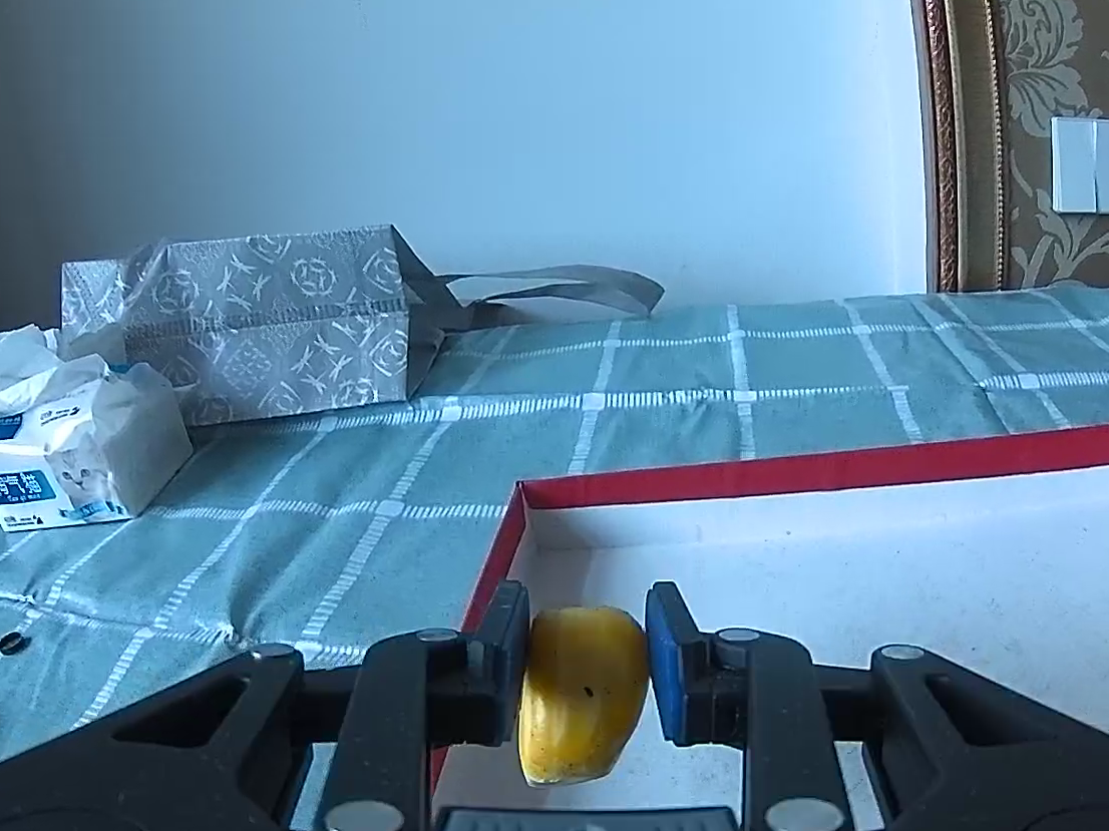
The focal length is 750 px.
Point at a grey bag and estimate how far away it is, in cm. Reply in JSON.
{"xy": [280, 325], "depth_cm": 48.3}
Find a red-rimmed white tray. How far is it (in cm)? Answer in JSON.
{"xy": [1065, 564], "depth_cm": 25.1}
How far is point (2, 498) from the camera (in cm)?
38.7
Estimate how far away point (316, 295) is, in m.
0.48
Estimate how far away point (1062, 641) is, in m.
0.22
